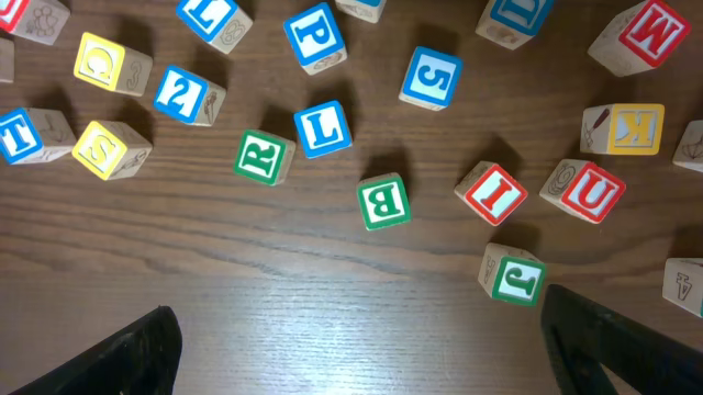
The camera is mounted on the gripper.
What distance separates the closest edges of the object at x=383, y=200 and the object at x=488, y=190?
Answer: 3.1 centimetres
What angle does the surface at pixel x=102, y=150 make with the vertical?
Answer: 89 degrees
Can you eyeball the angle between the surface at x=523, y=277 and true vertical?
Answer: 90 degrees
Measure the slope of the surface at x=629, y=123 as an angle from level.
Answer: 1 degree
